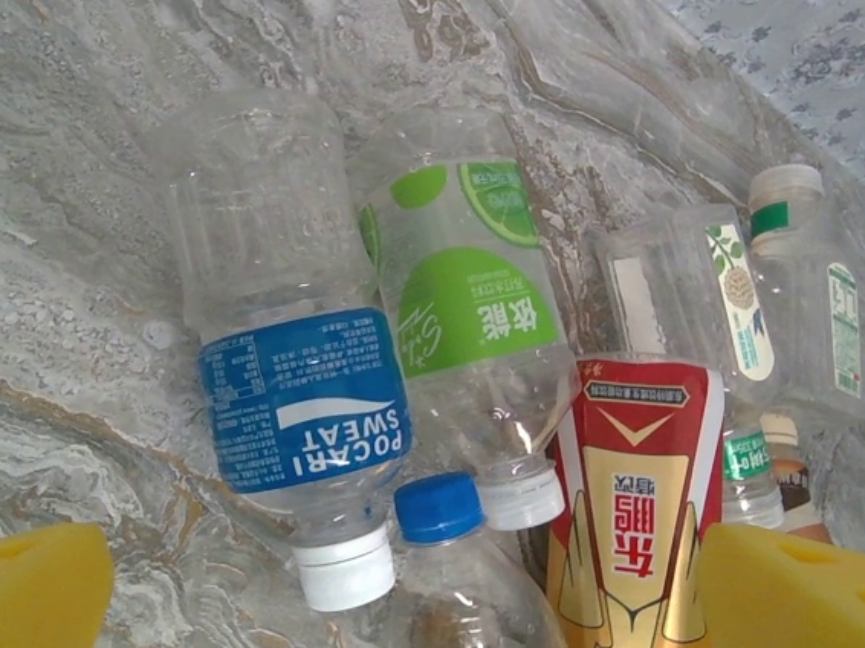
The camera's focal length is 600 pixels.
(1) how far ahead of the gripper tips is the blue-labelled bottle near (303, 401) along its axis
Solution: 0.075 m.
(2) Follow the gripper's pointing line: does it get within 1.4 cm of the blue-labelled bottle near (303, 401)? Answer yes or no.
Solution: No.
